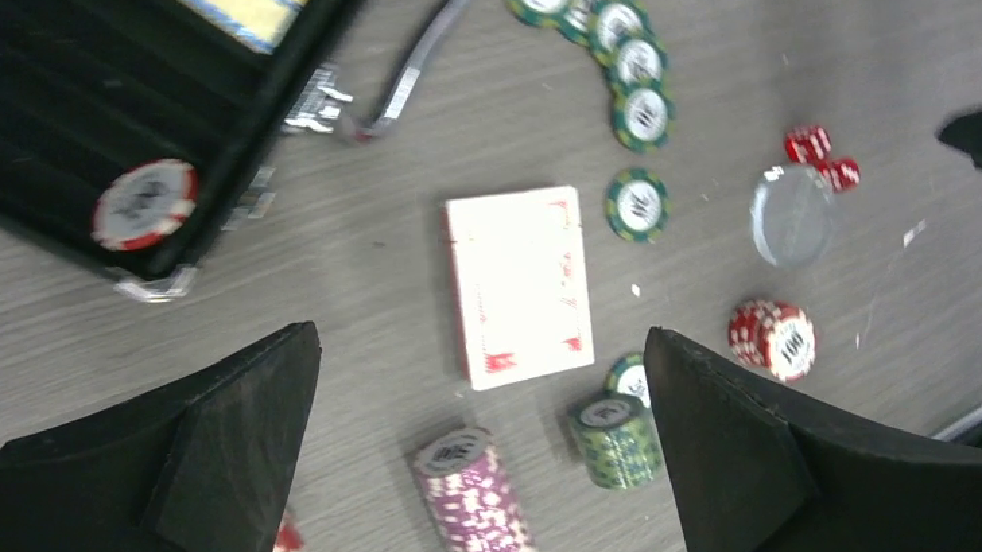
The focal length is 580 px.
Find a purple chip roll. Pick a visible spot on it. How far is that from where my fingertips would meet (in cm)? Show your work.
Where the fingertips would meet: pixel (477, 341), depth ≈ 14.9 cm
Purple chip roll: pixel (464, 482), depth ≈ 25.4 cm
Forward = object depth - fingertip depth = 25.4 - 14.9 = 10.5 cm
Right of the fingertips ≈ -0.8 cm
Down from the fingertips ≈ 7.5 cm
Straight-line distance = √(forward² + right² + down²) = √(10.5² + (-0.8)² + 7.5²) = 12.9 cm
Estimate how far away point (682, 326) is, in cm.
34.0
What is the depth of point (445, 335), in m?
0.288
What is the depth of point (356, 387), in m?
0.273
